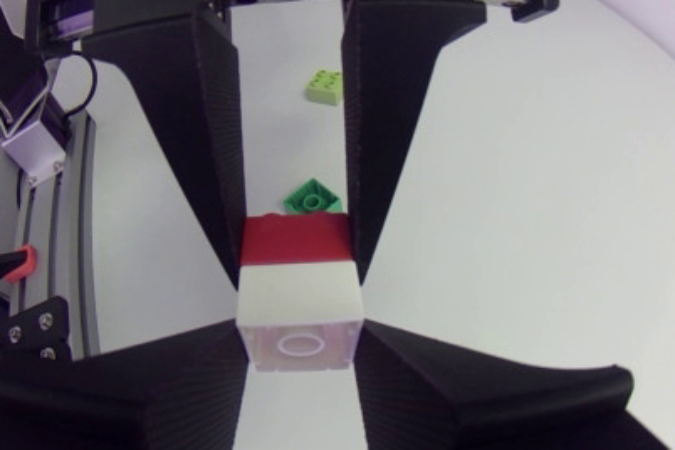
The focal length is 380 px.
Find the distance between the white brick at pixel (299,321) and the camera.
A. 5 centimeters B. 10 centimeters
B
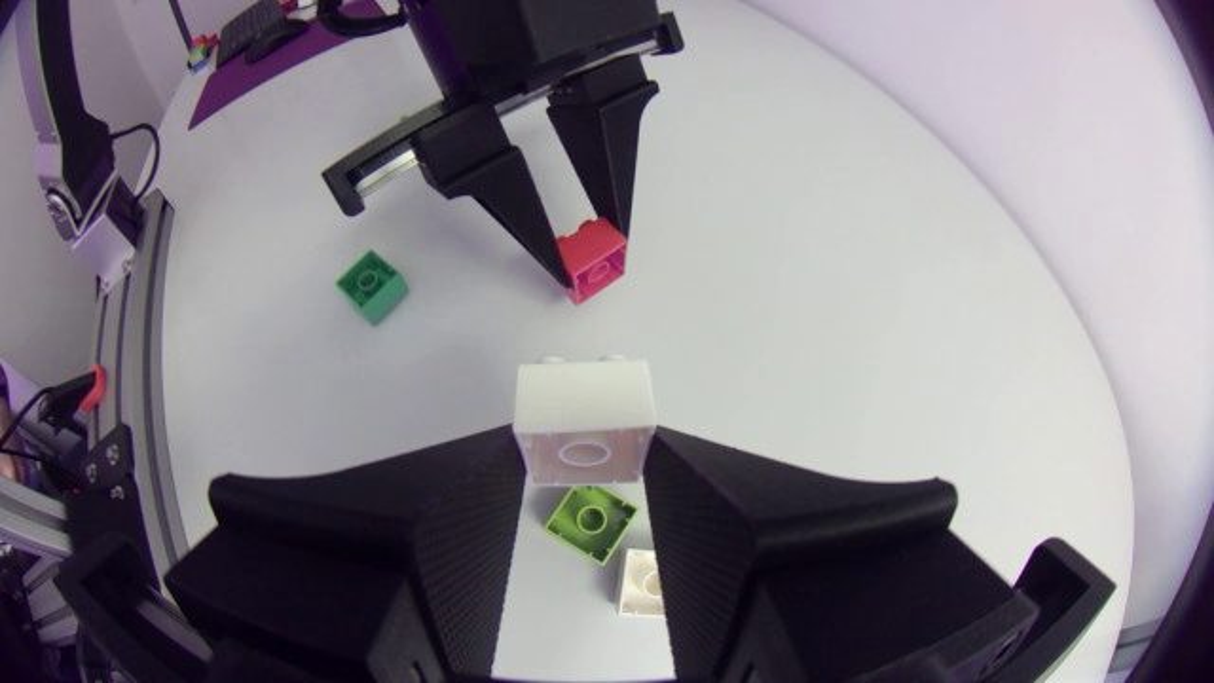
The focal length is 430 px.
Find the distance between the small white brick at pixel (642,581) and the camera.
A. 16 centimeters B. 8 centimeters
A
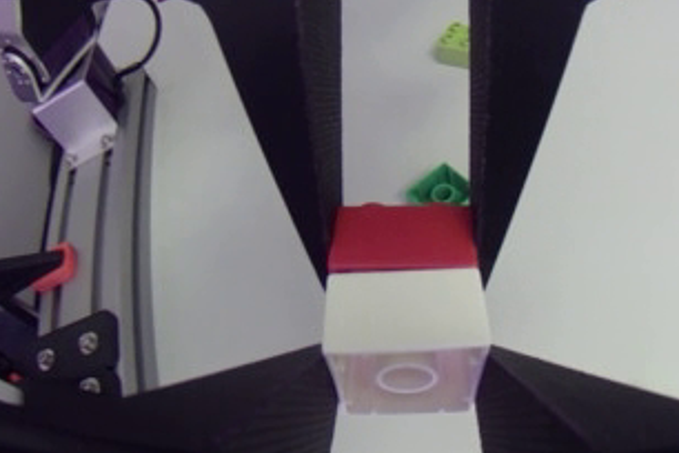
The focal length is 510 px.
Find the distance between the joined white brick at pixel (404,340) and the camera.
A. 5 centimeters B. 10 centimeters C. 21 centimeters D. 2 centimeters
B
